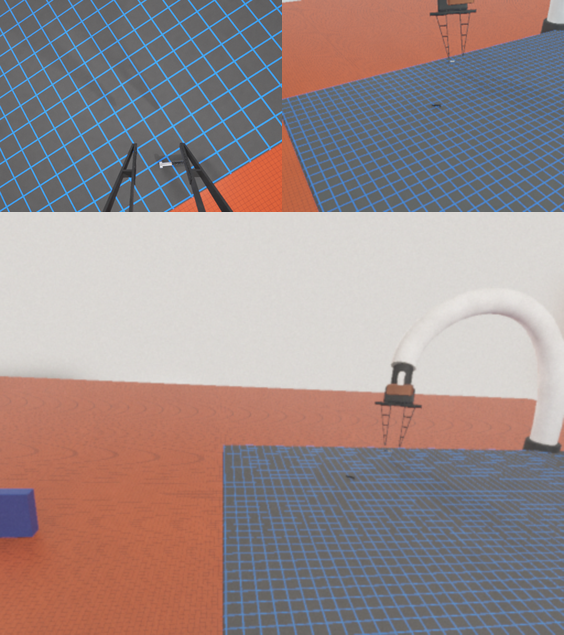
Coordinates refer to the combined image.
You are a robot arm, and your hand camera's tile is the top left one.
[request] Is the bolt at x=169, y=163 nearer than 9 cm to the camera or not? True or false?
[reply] False
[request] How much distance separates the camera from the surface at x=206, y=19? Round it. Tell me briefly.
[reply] Maybe 16 cm.
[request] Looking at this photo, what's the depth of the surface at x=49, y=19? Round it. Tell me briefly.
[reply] Approximately 17 cm.
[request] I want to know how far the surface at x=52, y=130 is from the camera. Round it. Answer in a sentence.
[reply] The camera is 16 cm from the surface at x=52, y=130.
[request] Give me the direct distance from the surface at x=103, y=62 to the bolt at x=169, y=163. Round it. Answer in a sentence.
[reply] They're about 11 cm apart.
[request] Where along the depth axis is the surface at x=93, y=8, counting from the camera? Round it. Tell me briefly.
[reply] About 17 cm from the camera.
